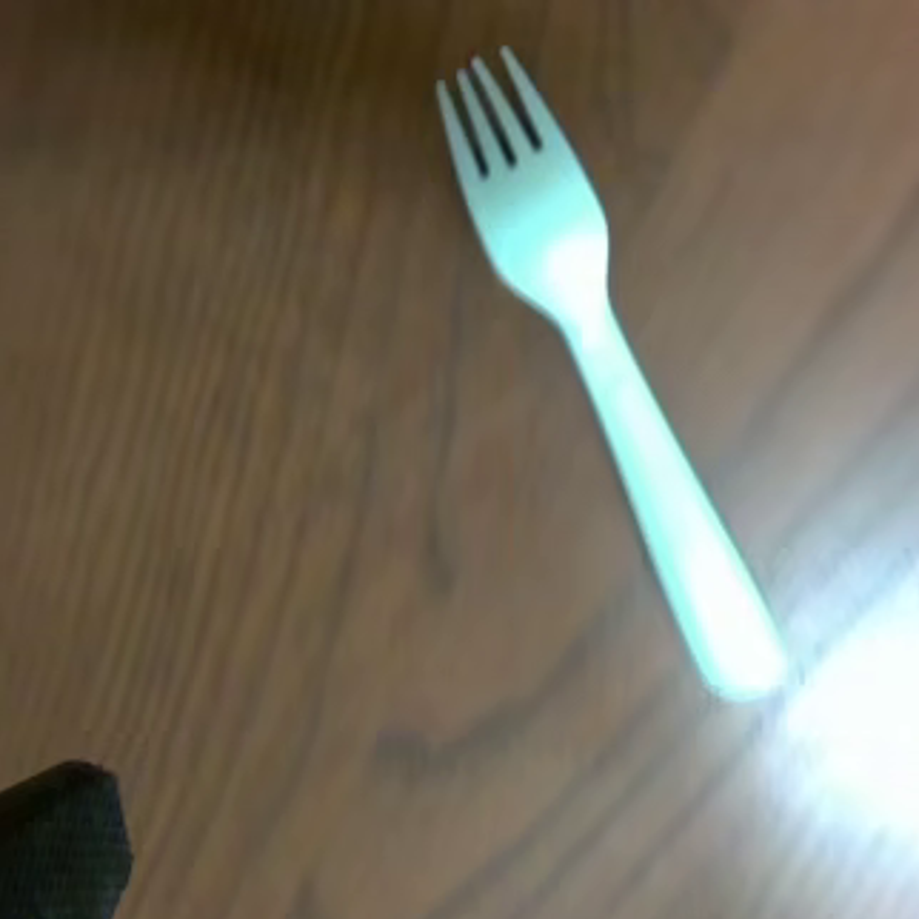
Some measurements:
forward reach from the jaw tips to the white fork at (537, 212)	4.9 in.
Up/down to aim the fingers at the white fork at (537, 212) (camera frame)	Up.
